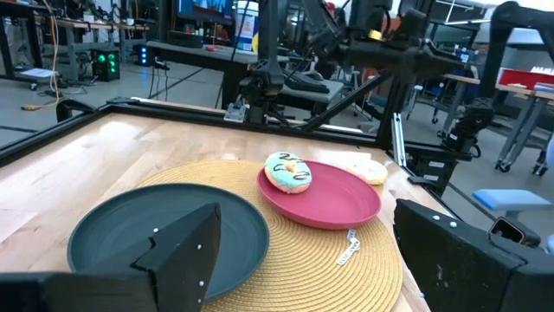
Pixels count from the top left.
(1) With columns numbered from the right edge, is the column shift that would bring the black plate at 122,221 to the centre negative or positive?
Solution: Negative
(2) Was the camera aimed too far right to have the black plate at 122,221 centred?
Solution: Yes
